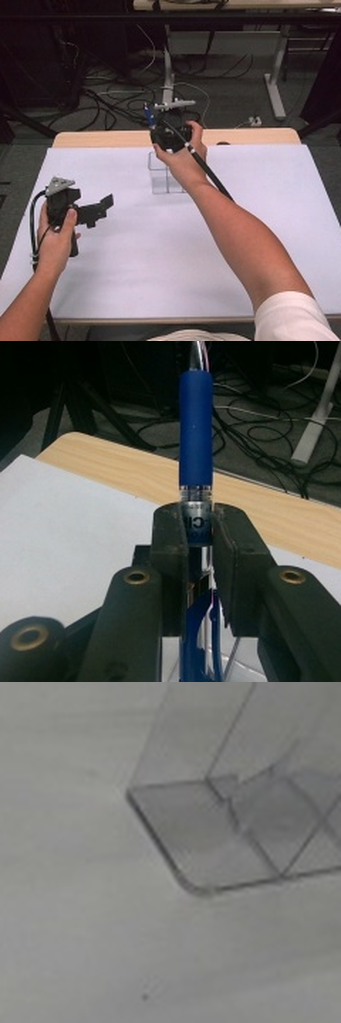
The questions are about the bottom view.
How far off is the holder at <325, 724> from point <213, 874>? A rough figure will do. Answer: 69 millimeters
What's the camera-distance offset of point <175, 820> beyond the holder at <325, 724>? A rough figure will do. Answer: By about 59 millimeters.
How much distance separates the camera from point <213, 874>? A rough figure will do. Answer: About 277 millimeters from the camera.
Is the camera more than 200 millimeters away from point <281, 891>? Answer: yep
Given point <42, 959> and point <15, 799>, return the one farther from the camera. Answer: I think point <15, 799>.
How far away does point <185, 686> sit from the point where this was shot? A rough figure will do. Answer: I'd estimate 266 millimeters.
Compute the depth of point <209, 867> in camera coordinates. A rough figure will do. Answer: The depth is 277 millimeters.
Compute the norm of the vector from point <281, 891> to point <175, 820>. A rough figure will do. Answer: approx 49 millimeters
